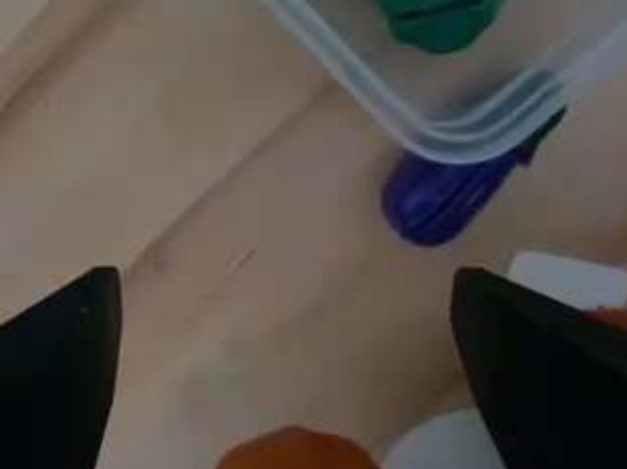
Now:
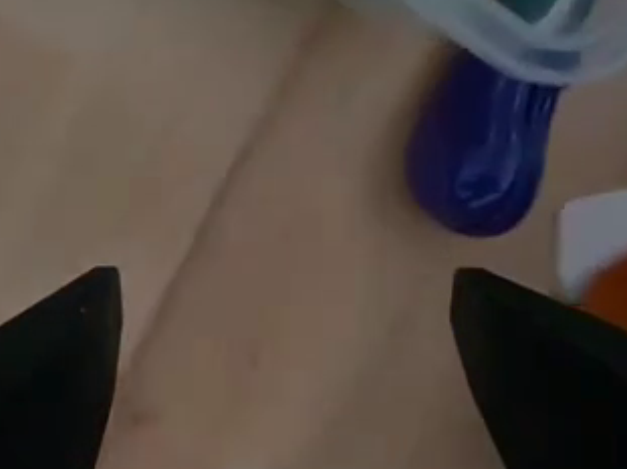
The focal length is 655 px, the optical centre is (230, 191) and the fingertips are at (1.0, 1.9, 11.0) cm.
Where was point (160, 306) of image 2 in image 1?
[190, 209]
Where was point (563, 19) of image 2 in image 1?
[464, 122]
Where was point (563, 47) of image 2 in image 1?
[439, 137]
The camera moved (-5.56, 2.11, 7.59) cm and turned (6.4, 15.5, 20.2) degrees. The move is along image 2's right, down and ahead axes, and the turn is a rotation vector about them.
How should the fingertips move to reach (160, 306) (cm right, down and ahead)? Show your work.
Match in image 1: (190, 209)
Lens distortion: small
Corrected for the turn = (190, 209) rotated by (-6.4, -15.5, -20.2) degrees = (30, 331)
Parallax in x = 30 - 160 = -130 px
Pixels from centre = 30 - 230 = -200 px
Depth = (focal length * move right - pixels from centre * move ahead) / parallax = (655 * (-5.56) - (-200) * 7.59) / (-130) = (-3641.8 - (-1518)) / (-130) = -2123.8 / (-130) = 16.3 cm
Right of the camera = (x - centre x) * depth / focal length = (160 - 230) * 16.3 / 655 = -1.7 cm
Down from the camera = (y - centre y) * depth / focal length = (306 - 191) * 16.3 / 655 = 2.9 cm
From the fingertips = (right, down, depth) - fingertips = (-1.7, 2.9, 16.3) - (1.0, 1.9, 11.0) = (-2.7, 1.0, 5.3) cm
If I closed now, would that point be between the fingertips? no
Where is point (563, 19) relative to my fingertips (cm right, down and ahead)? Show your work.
Match in image 1: (464, 122)
Lens distortion: small
Corrected for the turn = (464, 122) rotated by (-6.4, -15.5, -20.2) degrees = (257, 154)
Parallax in x = 257 - 563 = -306 px
Pixels from centre = 257 - 230 = 27 px
Depth = (focal length * move right - pixels from centre * move ahead) / parallax = (655 * (-5.56) - 27 * 7.59) / (-306) = (-3641.8 - 204.93) / (-306) = -3846.73 / (-306) = 12.6 cm
Right of the camera = (x - centre x) * depth / focal length = (563 - 230) * 12.6 / 655 = 6.4 cm
Down from the camera = (y - centre y) * depth / focal length = (19 - 191) * 12.6 / 655 = -3.3 cm
From the fingertips = (right, down, depth) - fingertips = (6.4, -3.3, 12.6) - (1.0, 1.9, 11.0) = (5.4, -5.2, 1.6) cm
If I closed now, would that point be between the fingertips? no
